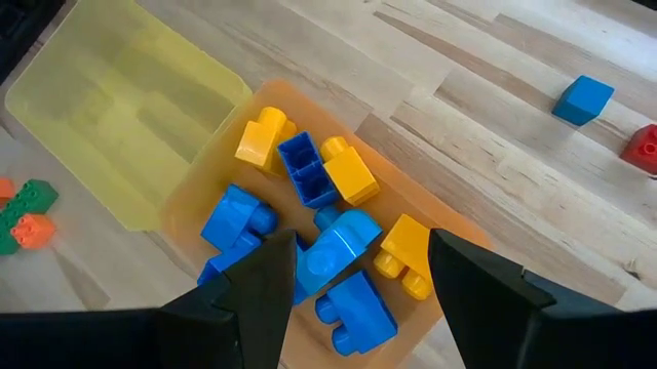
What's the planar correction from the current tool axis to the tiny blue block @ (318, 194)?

2.7 centimetres to the left; 6.3 centimetres down

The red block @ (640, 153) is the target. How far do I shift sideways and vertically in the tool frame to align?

25.8 centimetres to the right; 2.0 centimetres down

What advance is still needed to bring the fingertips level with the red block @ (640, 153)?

18.8 centimetres

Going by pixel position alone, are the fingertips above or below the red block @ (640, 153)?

below

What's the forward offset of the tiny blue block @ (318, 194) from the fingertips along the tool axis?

19.6 centimetres

